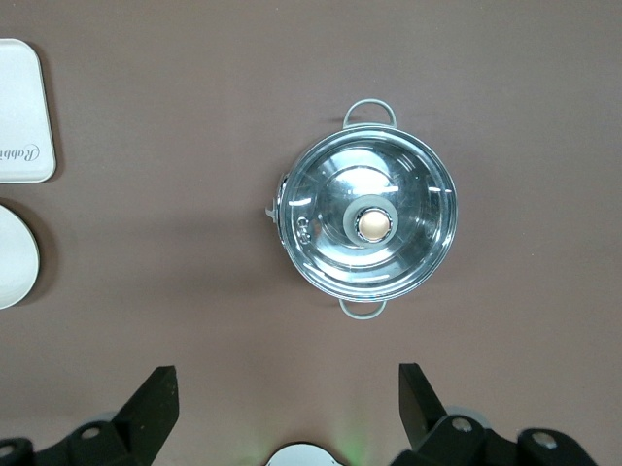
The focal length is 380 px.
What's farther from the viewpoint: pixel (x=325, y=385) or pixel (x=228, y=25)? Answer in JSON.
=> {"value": "pixel (x=325, y=385)"}
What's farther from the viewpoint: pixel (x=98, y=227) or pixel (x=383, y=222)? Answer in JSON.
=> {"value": "pixel (x=98, y=227)"}
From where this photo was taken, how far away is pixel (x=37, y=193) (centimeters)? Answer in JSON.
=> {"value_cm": 63.3}
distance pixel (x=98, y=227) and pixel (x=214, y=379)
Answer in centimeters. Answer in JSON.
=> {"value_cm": 34.1}
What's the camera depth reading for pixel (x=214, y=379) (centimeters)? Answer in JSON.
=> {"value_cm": 69.6}
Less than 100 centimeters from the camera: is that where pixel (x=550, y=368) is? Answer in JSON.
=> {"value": true}
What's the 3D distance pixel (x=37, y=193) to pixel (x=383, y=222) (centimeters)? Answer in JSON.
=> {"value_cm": 58.3}
